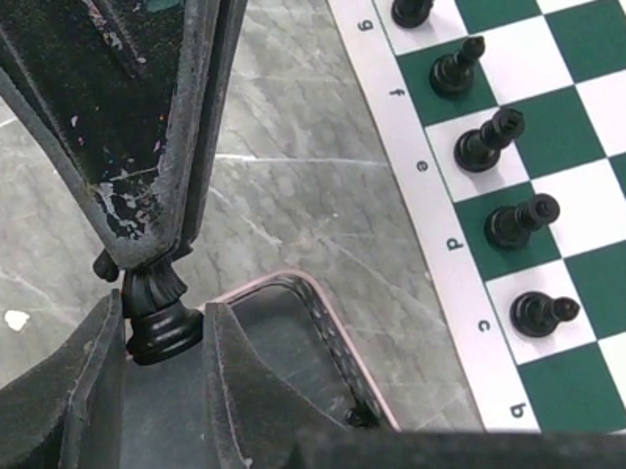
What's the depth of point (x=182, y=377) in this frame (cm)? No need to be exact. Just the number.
28
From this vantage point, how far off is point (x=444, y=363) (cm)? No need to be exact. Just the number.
30
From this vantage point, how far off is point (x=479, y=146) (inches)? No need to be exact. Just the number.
12
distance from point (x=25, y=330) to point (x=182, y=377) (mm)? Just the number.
72
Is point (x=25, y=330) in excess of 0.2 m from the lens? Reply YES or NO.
YES
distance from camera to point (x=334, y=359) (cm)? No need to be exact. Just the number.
29
